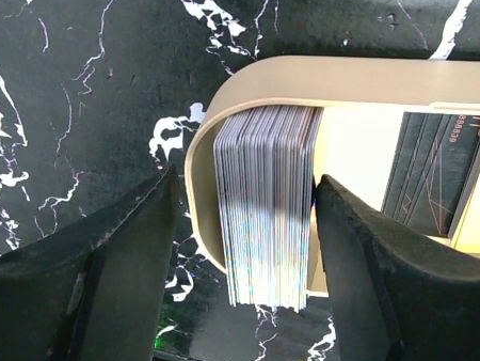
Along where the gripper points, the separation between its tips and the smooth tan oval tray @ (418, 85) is 2 cm.
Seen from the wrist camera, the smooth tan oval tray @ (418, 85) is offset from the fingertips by 6 cm right.
